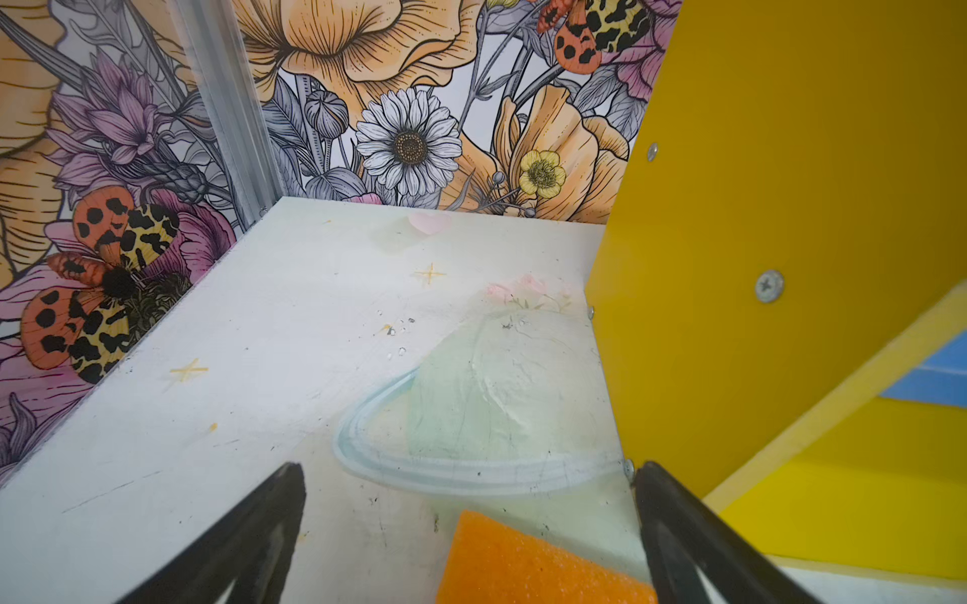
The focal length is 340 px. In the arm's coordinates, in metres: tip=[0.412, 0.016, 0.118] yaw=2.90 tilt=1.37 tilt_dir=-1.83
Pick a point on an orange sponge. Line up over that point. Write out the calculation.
Orange sponge: at (501, 564)
Going straight down, the gripper lands at: (456, 581)
Gap right in the picture: about 0.020 m
Gap up in the picture: about 0.006 m
Picture right, in the arm's axes = (cos(yaw), sin(yaw)) = (cos(2.90), sin(2.90)) = (-0.971, 0.239)
Picture up, in the arm's axes = (-sin(yaw), cos(yaw)) = (-0.239, -0.971)
Move = gap right * picture right + gap up * picture up = 0.020 * (-0.971, 0.239) + 0.006 * (-0.239, -0.971) = (-0.021, -0.001) m
Goal = tip + move = (0.412, 0.016) + (-0.021, -0.001) = (0.391, 0.015) m
Distance to move = sqrt((-0.021)^2 + (-0.001)^2) = 0.021 m
Lined up before moving (within 0.02 m)? 0.021 >= 0.02, so no
